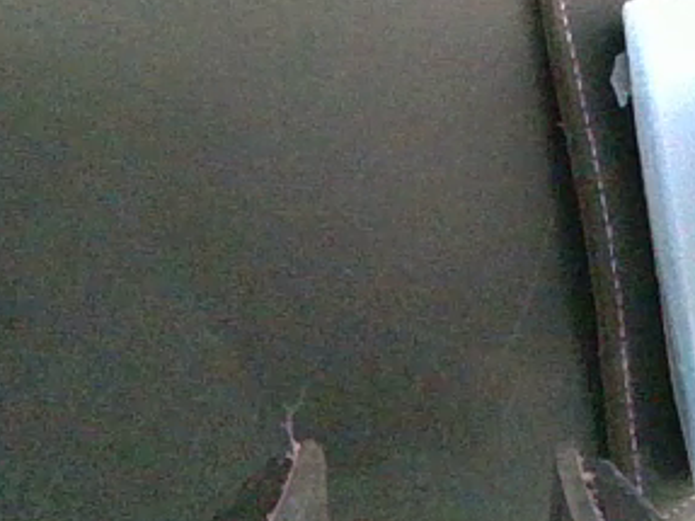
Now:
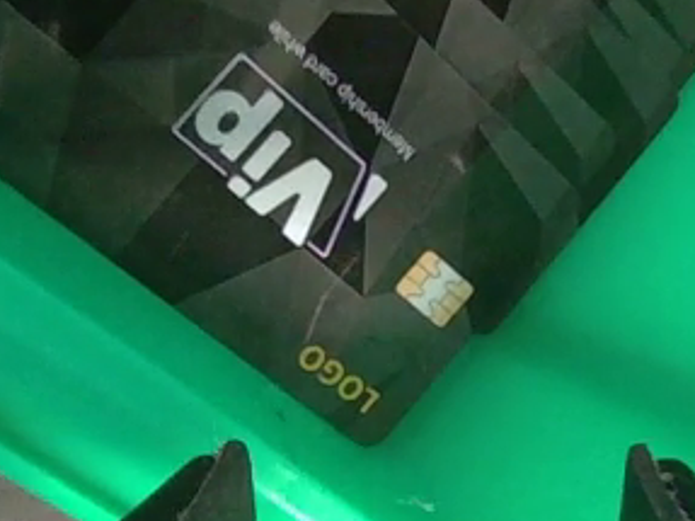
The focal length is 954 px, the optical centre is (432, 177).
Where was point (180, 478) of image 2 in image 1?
on the gripper
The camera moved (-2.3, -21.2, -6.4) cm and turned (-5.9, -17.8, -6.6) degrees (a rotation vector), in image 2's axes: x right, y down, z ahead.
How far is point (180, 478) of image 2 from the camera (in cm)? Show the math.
In image 1: it moves with the camera, so can't triangulate
Depth by eye ≈ 8.2 cm
